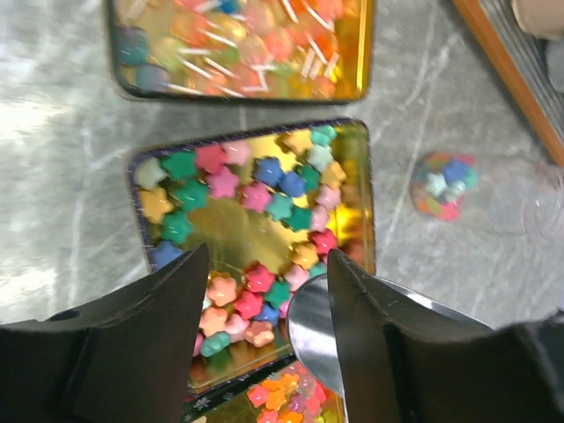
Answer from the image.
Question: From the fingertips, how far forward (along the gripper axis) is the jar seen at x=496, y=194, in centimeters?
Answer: 13.8

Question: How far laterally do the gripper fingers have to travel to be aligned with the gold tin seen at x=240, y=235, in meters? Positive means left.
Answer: +0.028

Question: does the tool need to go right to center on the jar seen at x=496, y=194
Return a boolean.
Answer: true

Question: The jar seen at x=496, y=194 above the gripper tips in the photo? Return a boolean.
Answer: true

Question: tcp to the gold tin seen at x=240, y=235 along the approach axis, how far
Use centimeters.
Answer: 8.1

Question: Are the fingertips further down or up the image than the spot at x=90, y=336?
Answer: up

